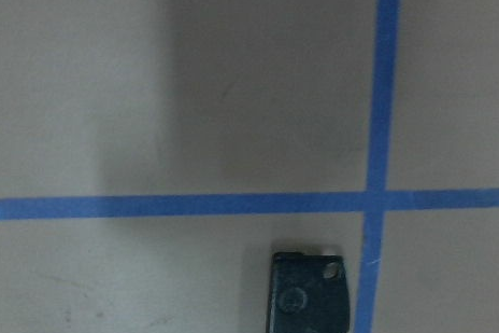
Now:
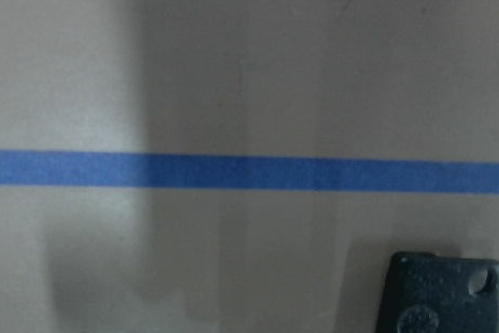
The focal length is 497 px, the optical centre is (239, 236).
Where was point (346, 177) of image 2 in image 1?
[236, 205]
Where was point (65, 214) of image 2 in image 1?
[51, 237]
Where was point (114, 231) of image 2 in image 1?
[84, 246]
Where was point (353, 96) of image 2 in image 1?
[235, 154]
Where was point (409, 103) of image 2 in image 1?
[273, 157]
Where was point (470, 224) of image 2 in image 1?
[325, 232]
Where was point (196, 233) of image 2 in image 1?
[139, 245]
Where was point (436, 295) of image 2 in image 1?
[301, 280]
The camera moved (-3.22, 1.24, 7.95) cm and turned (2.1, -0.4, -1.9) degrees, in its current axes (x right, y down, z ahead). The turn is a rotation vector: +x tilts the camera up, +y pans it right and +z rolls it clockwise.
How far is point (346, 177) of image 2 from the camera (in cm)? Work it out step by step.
Match in image 1: (236, 205)
Lens distortion: small
With the camera's turn undone = (236, 205) rotated by (-2.1, 0.4, 1.9) degrees = (240, 223)
Parallax in x = 240 - 346 = -106 px
Pixels from centre = 240 - 239 = 1 px
Depth = (focal length × move right - pixels from centre × move ahead) / parallax = (497 × (-3.22) - 1 × 7.95) / (-106) = (-1600.34 - 7.95) / (-106) = -1608.29 / (-106) = 15.2 cm
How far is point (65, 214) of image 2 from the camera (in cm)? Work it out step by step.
Match in image 1: (51, 237)
Lens distortion: small
With the camera's turn undone = (51, 237) rotated by (-2.1, 0.4, 1.9) degrees = (55, 249)
Parallax in y = 249 - 214 = 35 px
Pixels from centre = 249 - 236 = 13 px
Depth = (focal length × move down - pixels from centre × move ahead) / parallax = (497 × 1.24 - 13 × 7.95) / 35 = (616.28 - 103.35) / 35 = 512.93 / 35 = 14.7 cm
